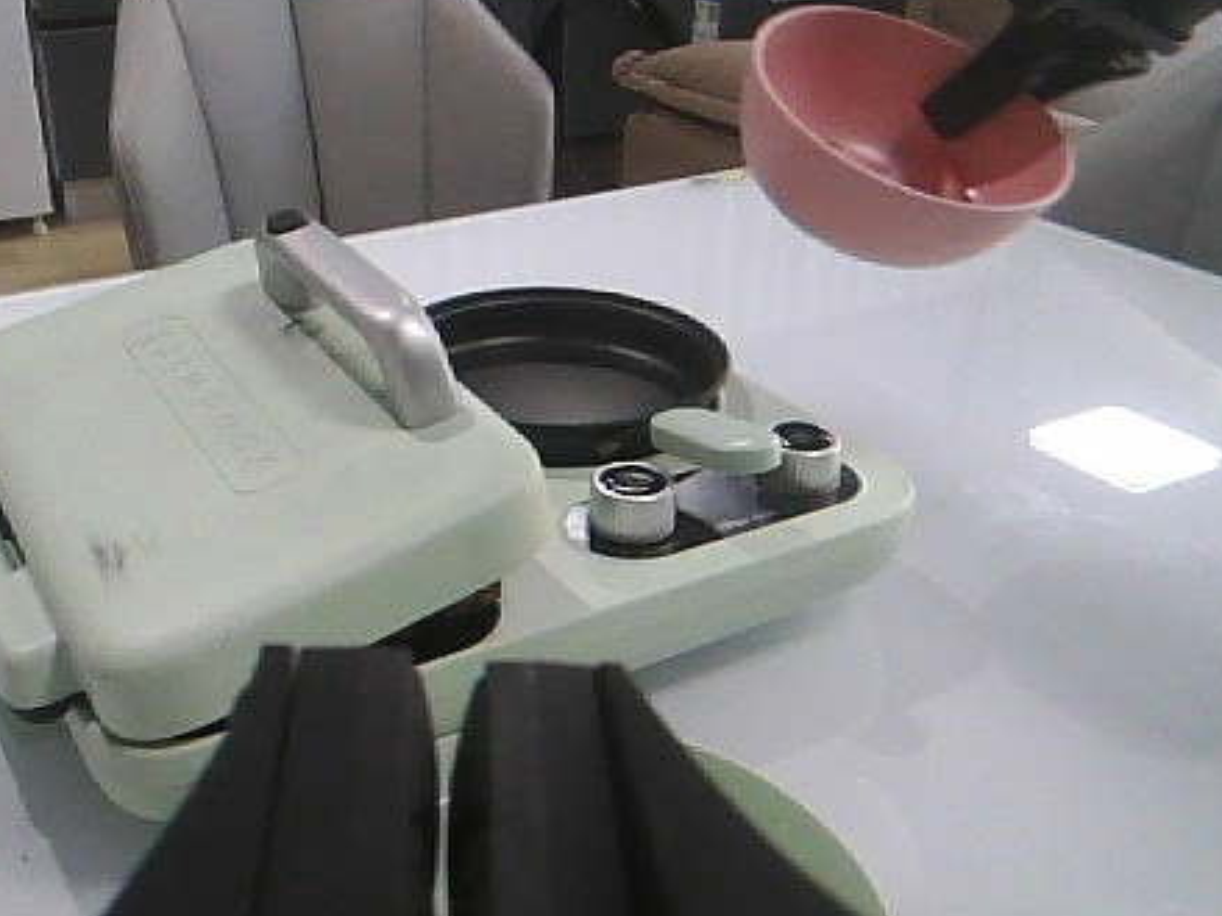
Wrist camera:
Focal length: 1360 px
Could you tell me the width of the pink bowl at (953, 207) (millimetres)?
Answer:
126
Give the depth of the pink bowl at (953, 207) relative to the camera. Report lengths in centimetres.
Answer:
51.7
